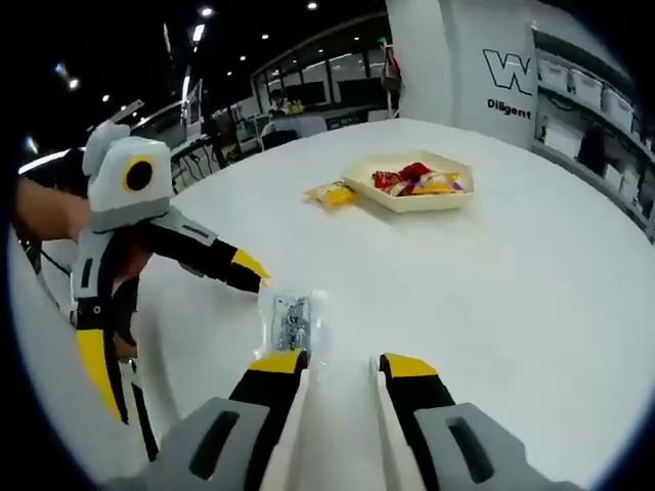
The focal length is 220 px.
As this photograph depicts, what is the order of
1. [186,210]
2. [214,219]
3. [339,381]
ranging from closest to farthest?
[339,381], [214,219], [186,210]

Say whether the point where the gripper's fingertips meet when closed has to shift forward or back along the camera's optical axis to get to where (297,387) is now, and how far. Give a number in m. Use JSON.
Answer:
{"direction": "back", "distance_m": 0.058}

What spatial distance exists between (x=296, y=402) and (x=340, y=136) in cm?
78.1

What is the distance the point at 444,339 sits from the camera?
0.142 m

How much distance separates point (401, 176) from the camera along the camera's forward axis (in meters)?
0.289

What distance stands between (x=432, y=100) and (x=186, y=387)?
2785 millimetres

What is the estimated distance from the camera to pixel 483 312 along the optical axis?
15.1 cm

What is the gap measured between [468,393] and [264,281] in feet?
0.600

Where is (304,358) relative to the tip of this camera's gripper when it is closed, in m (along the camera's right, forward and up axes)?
(-0.029, -0.027, 0.003)

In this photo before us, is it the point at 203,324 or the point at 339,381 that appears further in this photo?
the point at 203,324

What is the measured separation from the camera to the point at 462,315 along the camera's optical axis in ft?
0.505

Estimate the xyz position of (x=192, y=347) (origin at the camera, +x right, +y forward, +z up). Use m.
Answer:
(-0.136, 0.153, -0.085)

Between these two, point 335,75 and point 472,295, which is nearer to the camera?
point 472,295

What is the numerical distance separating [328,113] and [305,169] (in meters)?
1.957

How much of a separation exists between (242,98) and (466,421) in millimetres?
3039

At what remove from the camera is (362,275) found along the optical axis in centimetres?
20.1

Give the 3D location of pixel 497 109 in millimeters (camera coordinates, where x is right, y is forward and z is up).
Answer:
(1737, 1481, 1607)

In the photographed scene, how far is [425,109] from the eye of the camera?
6.430 feet

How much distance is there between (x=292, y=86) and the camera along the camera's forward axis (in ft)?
7.087

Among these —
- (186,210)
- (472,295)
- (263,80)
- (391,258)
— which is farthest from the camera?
(263,80)

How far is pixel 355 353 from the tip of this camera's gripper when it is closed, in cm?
2.3

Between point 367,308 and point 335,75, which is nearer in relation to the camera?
point 367,308

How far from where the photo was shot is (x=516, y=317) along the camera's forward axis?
139 mm

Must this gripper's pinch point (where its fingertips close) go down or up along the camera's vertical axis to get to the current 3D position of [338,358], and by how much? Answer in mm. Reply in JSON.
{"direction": "down", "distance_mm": 19}

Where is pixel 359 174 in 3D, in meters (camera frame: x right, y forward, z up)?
(0.033, 0.348, 0.138)

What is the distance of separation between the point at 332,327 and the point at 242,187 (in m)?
0.390

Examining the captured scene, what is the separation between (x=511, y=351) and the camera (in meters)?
0.119
